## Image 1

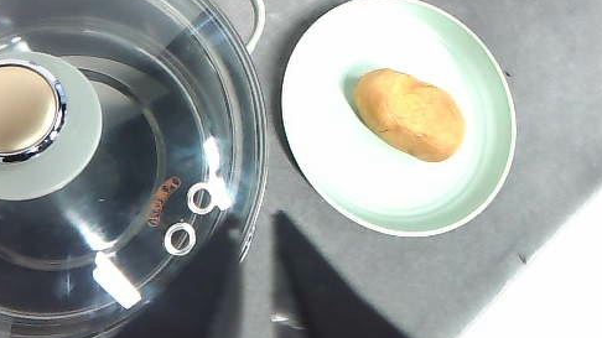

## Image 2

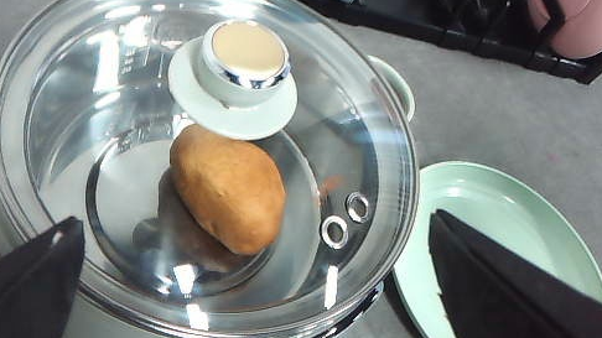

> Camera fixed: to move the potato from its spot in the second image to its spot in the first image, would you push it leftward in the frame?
no
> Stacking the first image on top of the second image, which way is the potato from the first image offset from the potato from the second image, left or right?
right
